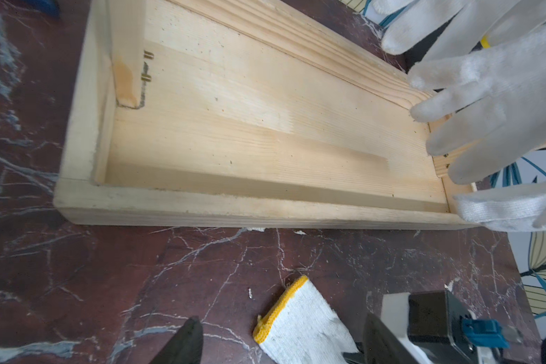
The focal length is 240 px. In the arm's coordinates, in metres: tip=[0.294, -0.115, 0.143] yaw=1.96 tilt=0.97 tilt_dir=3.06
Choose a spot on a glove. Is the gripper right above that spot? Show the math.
Glove: at (437, 6)
Spot straight below the gripper: (198, 303)
Gap right in the image ~ 0.130 m
Gap up in the image ~ 0.223 m
Image right, in the arm's axes = (cos(yaw), sin(yaw)) = (cos(1.96), sin(1.96)) = (-0.379, 0.925)
Image up, in the arm's axes = (-sin(yaw), cos(yaw)) = (-0.925, -0.379)
Move = gap right * image right + gap up * image up = 0.130 * (-0.379, 0.925) + 0.223 * (-0.925, -0.379) = (-0.256, 0.036) m
New position = tip + move = (0.294, -0.115) + (-0.256, 0.036) = (0.038, -0.079) m
Distance to move = sqrt((-0.256)**2 + 0.036**2) = 0.259 m
Lined up (within 0.02 m)? 0.259 >= 0.02, so no
